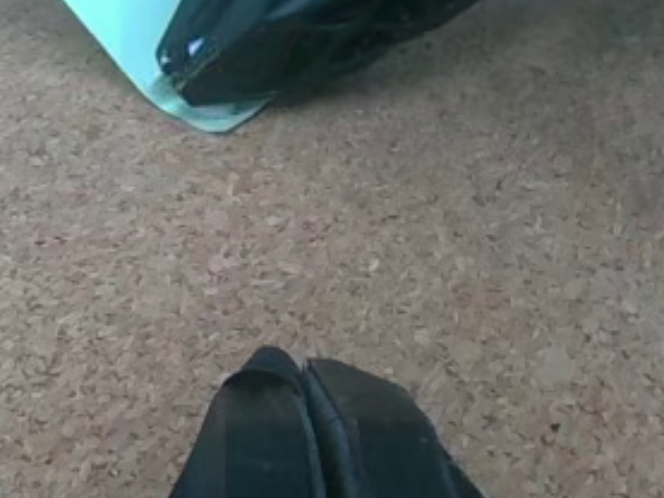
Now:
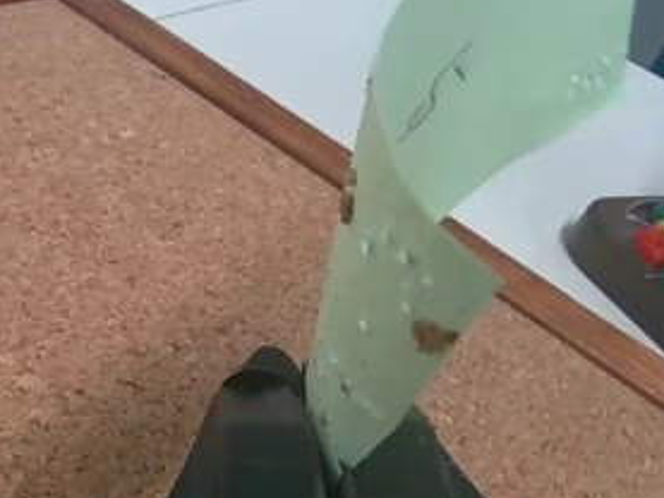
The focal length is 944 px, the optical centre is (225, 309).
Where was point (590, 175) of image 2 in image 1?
out of view
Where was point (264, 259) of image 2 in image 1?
out of view
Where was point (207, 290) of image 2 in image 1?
out of view
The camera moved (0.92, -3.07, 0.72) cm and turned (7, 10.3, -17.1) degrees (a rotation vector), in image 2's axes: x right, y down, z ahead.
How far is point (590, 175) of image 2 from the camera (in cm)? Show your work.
Match in image 1: out of view, so can't triangulate
Estimated depth ≈ 36.7 cm
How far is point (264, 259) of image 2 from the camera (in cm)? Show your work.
Match in image 1: out of view, so can't triangulate
Estimated depth ≈ 20.8 cm
